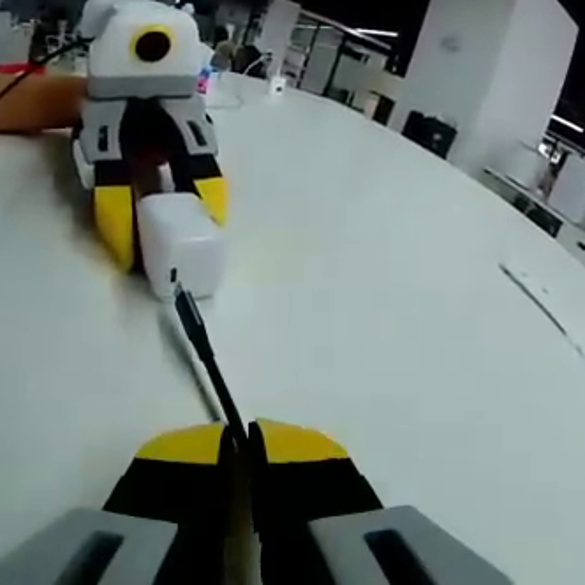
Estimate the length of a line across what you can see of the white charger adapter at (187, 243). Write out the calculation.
Actual size ~ 4.1 cm
Opposite edges: (140, 247), (225, 241)
Size in the image = sqrt((225 - 140)**2 + (247 - 241)**2) = 85 px
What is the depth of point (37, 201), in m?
0.220
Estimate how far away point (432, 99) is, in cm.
266.5
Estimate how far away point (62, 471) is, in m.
0.094
